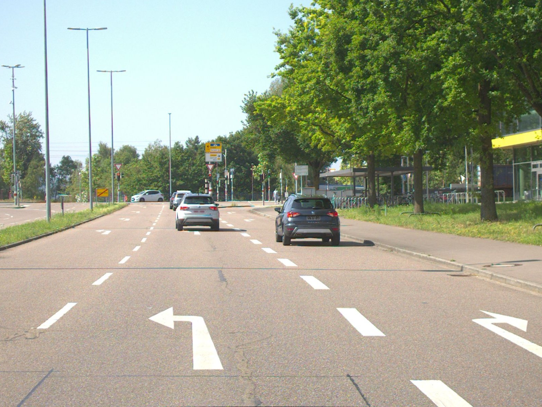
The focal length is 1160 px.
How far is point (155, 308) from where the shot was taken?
14.7 m

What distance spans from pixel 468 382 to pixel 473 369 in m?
0.68

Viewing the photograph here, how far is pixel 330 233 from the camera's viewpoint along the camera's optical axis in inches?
1343

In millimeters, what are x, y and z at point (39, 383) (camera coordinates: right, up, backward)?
(-1820, -1404, -9104)

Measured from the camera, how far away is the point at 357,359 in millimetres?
10503

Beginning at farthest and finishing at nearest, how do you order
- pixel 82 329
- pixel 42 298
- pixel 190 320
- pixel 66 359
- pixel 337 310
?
pixel 42 298 > pixel 337 310 > pixel 190 320 > pixel 82 329 > pixel 66 359

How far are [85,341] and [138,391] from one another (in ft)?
10.1

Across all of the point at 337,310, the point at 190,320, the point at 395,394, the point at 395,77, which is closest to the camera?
the point at 395,394

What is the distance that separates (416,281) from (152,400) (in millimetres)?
12242

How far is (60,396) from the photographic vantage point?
8463mm

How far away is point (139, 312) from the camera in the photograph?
14378 mm

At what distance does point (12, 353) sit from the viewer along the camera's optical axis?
10.7 metres

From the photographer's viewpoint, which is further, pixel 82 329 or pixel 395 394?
pixel 82 329

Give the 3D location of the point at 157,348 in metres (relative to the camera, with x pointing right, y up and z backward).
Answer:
(-1.08, -1.37, -11.10)

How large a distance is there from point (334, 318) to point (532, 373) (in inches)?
173

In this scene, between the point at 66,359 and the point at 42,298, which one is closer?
the point at 66,359

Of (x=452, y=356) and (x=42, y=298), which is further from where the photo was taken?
(x=42, y=298)

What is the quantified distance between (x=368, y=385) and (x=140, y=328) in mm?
4210

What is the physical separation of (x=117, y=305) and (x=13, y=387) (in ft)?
21.0

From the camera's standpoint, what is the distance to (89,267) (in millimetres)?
22755

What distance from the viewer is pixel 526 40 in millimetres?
36305

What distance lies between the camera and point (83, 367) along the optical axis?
32.3ft

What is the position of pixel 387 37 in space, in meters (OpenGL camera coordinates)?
(4.29, 6.06, -42.70)
